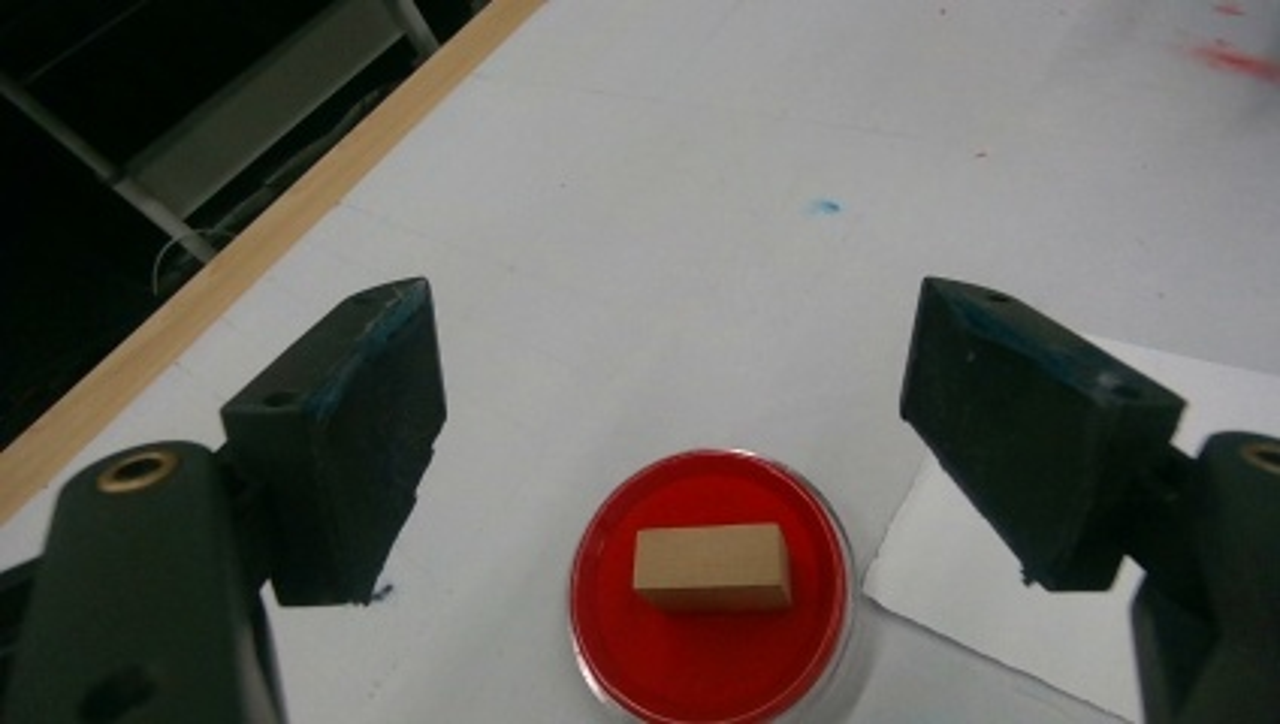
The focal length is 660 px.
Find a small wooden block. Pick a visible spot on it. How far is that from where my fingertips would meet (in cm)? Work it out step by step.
Where the fingertips would meet: at (669, 334), depth ≈ 10.8 cm
Small wooden block: at (707, 568), depth ≈ 15.5 cm
Forward = object depth - fingertip depth = 15.5 - 10.8 = 4.7 cm
Right of the fingertips ≈ 1.1 cm
Down from the fingertips ≈ 5.3 cm
Total distance = sqrt(forward^2 + right^2 + down^2) = sqrt(4.7^2 + 1.1^2 + 5.3^2) = 7.2 cm
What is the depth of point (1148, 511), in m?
0.073
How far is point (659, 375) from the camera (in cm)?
23.7
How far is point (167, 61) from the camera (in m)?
1.406
